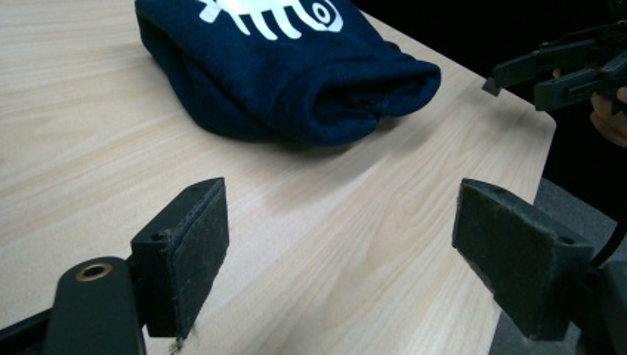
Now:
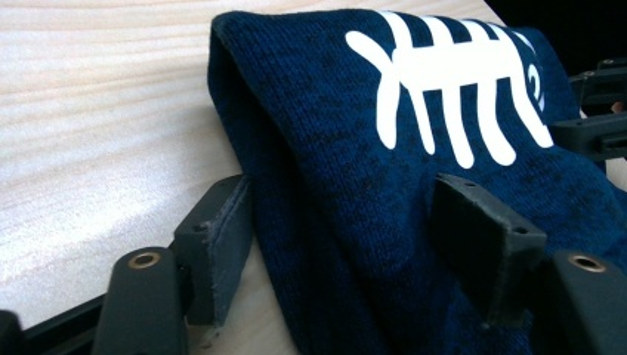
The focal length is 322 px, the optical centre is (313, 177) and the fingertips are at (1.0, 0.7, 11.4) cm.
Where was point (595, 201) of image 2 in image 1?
[343, 42]
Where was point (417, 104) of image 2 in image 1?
[236, 20]
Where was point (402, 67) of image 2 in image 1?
[223, 4]
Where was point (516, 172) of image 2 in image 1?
[303, 39]
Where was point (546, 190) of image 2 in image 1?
[318, 41]
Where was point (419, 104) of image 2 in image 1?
[237, 20]
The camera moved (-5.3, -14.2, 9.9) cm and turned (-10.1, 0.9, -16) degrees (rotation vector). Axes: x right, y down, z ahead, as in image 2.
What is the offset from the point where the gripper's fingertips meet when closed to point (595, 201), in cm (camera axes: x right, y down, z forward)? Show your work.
Same point in image 1: (343, 42)
Lens distortion: small
With the camera's turn undone = (343, 42) rotated by (10.1, -0.9, 16) degrees = (388, -15)
Disparity in y = -15 - 201 = -216 px
Pixels from centre = -15 - 177 = -192 px
Depth = (focal length * move down - pixels from centre * move ahead) / disparity = (322 * (-14.2) - (-192) * 9.9) / (-216) = (-4572.4 - (-1900.8)) / (-216) = -2671.6 / (-216) = 12.4 cm
Right of the camera = (x - centre x) * depth / focal length = (595 - 313) * 12.4 / 322 = 10.9 cm
Down from the camera = (y - centre y) * depth / focal length = (201 - 177) * 12.4 / 322 = 0.9 cm
Offset = (right, down, depth) - fingertips = (10.9, 0.9, 12.4) - (1.0, 0.7, 11.4) = (9.9, 0.2, 1.0) cm
Would the fingertips close on that exact spot? no
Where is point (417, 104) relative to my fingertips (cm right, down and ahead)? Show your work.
Same point in image 1: (236, 20)
Lens distortion: small
With the camera's turn undone = (236, 20) rotated by (10.1, -0.9, 16) degrees = (282, -76)
Disparity in y = -76 - 104 = -180 px
Pixels from centre = -76 - 177 = -253 px
Depth = (focal length * move down - pixels from centre * move ahead) / disparity = (322 * (-14.2) - (-253) * 9.9) / (-180) = (-4572.4 - (-2504.7)) / (-180) = -2067.7 / (-180) = 11.5 cm
Right of the camera = (x - centre x) * depth / focal length = (417 - 313) * 11.5 / 322 = 3.7 cm
Down from the camera = (y - centre y) * depth / focal length = (104 - 177) * 11.5 / 322 = -2.6 cm
Offset = (right, down, depth) - fingertips = (3.7, -2.6, 11.5) - (1.0, 0.7, 11.4) = (2.7, -3.3, 0.1) cm
Would the fingertips close on that exact spot? no
